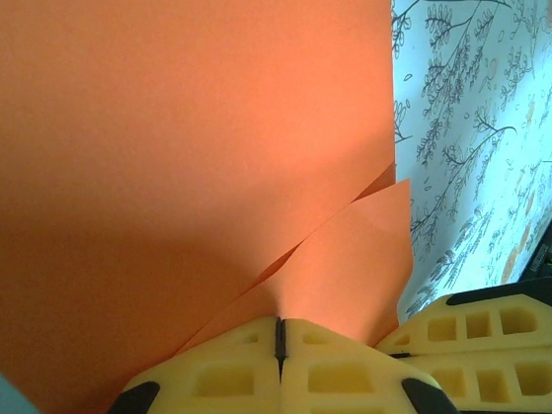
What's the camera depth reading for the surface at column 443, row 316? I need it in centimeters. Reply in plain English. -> The camera sees the surface at column 443, row 316 at a depth of 14.0 centimetres.
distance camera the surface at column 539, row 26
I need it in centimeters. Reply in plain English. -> Measured from the camera, the surface at column 539, row 26 is 19.9 centimetres away.
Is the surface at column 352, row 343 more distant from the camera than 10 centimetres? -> No
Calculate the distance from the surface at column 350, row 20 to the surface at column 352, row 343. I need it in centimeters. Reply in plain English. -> The actual distance between the surface at column 350, row 20 and the surface at column 352, row 343 is close to 7.0 centimetres.
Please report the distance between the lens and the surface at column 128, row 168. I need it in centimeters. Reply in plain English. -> Along the camera's viewing axis, the surface at column 128, row 168 is 5.8 centimetres out.
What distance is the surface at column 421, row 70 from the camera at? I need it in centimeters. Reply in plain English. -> Along the camera's viewing axis, the surface at column 421, row 70 is 11.7 centimetres out.
